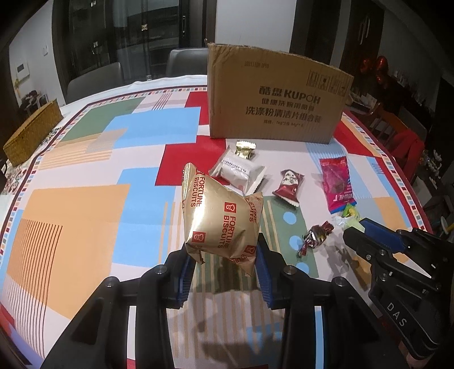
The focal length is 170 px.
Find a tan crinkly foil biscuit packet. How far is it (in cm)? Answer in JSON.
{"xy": [221, 220], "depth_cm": 9.4}
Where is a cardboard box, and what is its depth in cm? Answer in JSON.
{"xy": [264, 94], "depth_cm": 21.5}
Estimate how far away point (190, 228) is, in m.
0.090
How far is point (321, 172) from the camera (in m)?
0.248
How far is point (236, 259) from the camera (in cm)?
10.3
